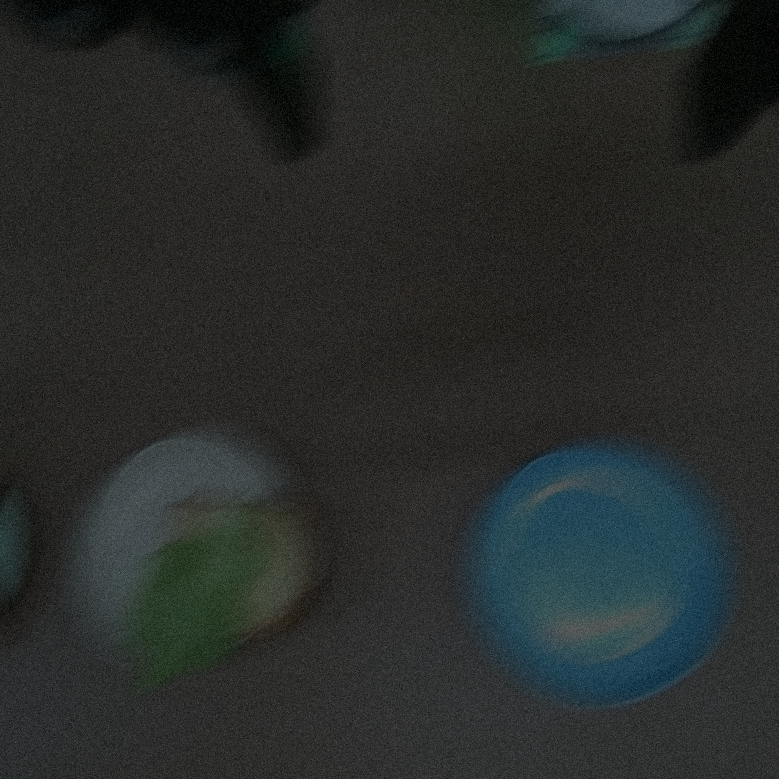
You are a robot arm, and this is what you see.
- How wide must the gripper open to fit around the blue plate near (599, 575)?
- 201 mm
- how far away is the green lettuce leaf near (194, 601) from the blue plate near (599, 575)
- 323 mm
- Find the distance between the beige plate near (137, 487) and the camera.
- 575 mm
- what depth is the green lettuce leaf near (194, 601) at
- 486 mm
